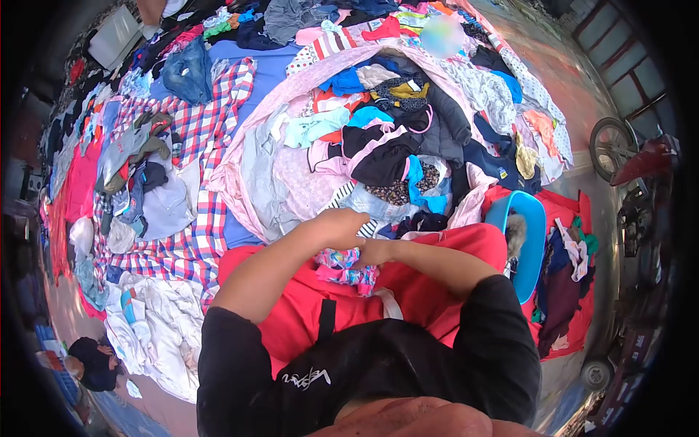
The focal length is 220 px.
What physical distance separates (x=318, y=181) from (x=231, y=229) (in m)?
0.437

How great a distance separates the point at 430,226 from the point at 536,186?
2.351ft

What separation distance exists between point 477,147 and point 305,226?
89.5 cm

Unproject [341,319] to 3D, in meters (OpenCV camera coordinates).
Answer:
(-0.008, 0.255, 0.465)

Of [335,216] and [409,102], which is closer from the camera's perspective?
[335,216]

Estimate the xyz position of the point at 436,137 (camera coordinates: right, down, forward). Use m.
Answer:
(0.388, -0.298, 0.863)

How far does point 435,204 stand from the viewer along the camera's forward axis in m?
0.861

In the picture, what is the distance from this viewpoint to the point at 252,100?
106.7 cm

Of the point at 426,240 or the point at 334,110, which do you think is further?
the point at 334,110

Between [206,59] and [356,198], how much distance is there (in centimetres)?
138.5

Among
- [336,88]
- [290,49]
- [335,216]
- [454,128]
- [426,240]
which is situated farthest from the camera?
[290,49]

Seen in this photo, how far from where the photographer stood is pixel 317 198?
92.9 cm

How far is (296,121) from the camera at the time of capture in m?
0.960

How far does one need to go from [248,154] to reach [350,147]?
47.2 centimetres

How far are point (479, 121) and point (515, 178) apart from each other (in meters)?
0.361

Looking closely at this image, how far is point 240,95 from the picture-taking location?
0.989 metres

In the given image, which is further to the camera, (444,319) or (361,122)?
(361,122)

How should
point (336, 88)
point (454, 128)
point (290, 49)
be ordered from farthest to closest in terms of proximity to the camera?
point (290, 49), point (336, 88), point (454, 128)

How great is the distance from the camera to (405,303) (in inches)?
18.85

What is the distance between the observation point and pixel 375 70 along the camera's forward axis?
0.876 meters

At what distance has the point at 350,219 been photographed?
425 millimetres

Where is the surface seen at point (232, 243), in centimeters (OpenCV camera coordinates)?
(-49.3, 15.5, 88.1)

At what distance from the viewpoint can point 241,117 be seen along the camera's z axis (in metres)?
1.011
